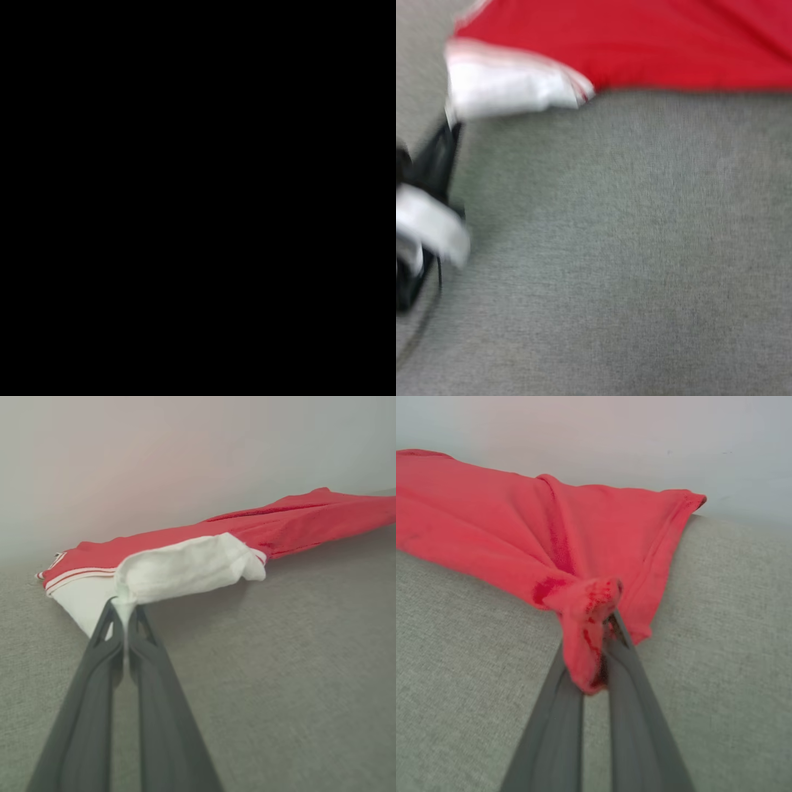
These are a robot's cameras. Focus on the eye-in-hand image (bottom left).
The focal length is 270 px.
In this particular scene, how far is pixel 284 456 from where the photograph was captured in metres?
0.535

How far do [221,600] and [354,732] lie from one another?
12.0 centimetres

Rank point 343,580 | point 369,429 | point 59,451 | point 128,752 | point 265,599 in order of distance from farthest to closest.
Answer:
point 369,429 → point 59,451 → point 343,580 → point 265,599 → point 128,752

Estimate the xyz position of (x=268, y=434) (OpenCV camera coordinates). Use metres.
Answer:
(0.121, -0.277, 0.488)

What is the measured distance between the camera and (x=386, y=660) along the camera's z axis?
0.211 meters

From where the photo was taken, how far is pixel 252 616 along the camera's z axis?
228 mm

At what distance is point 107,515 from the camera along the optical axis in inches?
17.07

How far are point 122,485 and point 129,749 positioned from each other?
1.255 feet

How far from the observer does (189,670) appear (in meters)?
0.186

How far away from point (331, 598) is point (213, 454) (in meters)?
0.327

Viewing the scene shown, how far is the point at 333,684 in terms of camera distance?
0.192 metres

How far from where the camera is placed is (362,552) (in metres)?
0.312

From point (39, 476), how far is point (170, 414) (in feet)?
0.697

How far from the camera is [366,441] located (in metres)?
0.614

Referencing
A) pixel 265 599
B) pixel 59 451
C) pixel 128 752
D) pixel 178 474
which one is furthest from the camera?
pixel 178 474

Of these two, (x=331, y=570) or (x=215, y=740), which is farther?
(x=331, y=570)

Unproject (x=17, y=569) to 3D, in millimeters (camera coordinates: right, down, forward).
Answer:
(-197, -27, 263)

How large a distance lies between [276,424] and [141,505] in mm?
269

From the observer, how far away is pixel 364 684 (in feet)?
0.641

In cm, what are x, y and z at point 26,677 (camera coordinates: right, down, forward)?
(-11.5, 5.8, 16.6)

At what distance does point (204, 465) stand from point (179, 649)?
37.2 cm

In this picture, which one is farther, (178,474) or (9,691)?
(178,474)

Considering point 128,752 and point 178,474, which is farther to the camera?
point 178,474
